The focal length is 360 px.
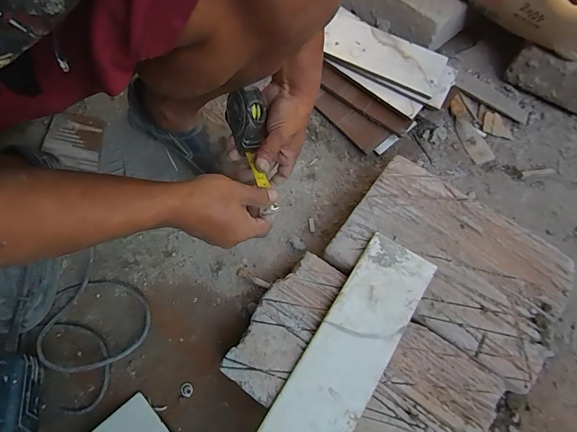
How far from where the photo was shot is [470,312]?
1.563ft

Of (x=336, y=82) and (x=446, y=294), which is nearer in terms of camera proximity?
(x=446, y=294)

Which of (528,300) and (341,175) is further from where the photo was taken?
(341,175)

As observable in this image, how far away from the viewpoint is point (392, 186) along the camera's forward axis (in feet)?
1.792

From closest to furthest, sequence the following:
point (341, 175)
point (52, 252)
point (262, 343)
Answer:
1. point (52, 252)
2. point (262, 343)
3. point (341, 175)

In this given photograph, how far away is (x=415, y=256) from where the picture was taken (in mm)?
496

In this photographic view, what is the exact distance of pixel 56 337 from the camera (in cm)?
50.8

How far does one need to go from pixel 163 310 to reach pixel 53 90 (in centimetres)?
32.9

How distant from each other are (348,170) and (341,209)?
7.8 cm

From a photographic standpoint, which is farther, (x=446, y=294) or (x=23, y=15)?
(x=446, y=294)

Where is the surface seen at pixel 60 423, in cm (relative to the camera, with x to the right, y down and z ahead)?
(-31.7, 28.9, 47.9)

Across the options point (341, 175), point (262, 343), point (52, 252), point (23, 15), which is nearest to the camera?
point (23, 15)

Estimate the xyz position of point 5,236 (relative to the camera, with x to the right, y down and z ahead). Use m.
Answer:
(-0.207, 0.015, 0.250)

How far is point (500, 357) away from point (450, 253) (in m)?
0.138

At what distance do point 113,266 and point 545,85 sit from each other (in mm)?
785

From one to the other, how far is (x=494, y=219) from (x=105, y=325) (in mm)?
586

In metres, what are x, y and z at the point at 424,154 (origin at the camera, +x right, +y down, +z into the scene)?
(0.239, -0.108, 0.649)

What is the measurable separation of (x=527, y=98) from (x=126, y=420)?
2.742 feet

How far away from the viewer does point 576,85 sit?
0.624m

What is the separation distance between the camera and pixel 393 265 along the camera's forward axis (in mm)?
490

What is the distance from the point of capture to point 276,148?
1.457ft

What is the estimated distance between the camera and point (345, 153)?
64.6 cm

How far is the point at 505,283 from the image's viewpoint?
1.615 ft
